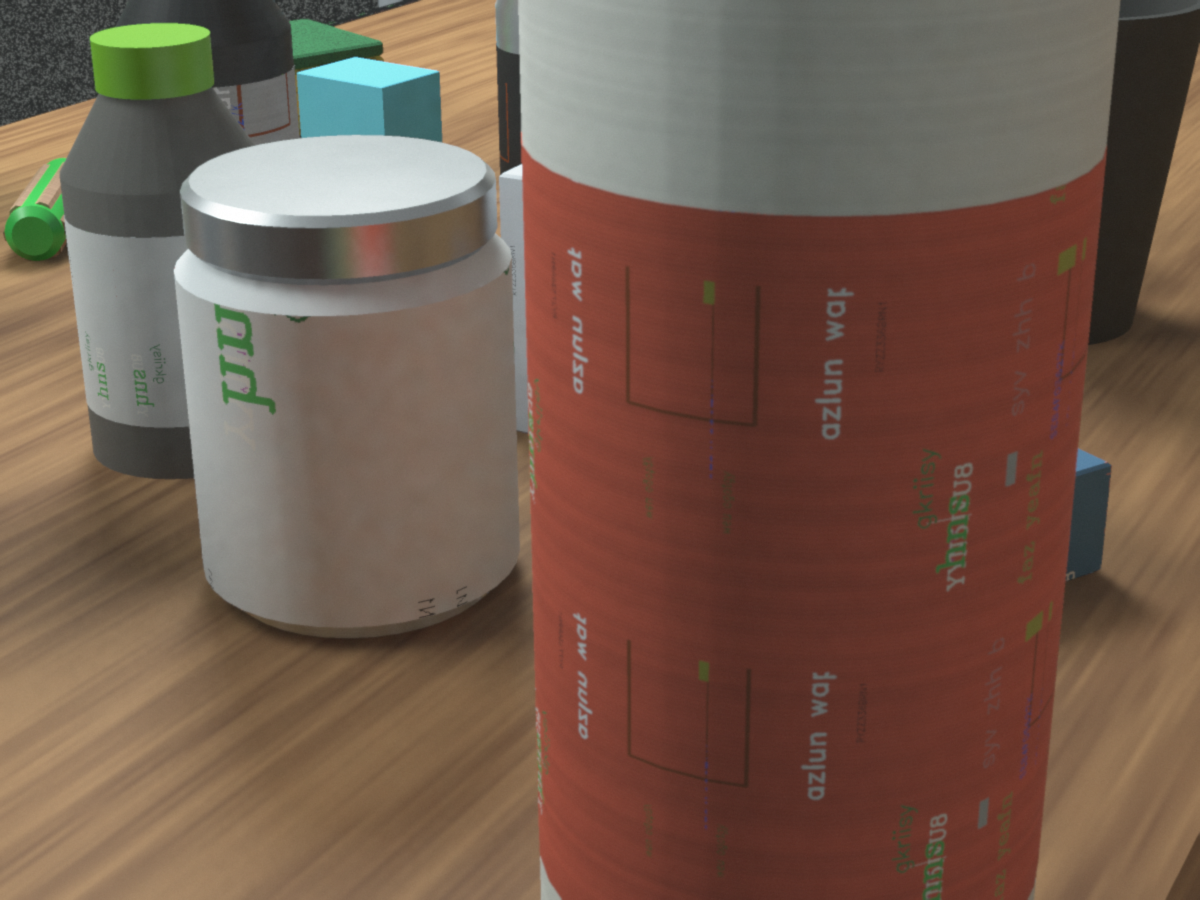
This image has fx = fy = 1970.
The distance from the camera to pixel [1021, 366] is nine inches.
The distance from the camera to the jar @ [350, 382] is sixteen inches.
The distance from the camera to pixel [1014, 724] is ten inches.
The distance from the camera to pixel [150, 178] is nineteen inches.
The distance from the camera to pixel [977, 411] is nine inches.
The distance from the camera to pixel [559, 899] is eleven inches.
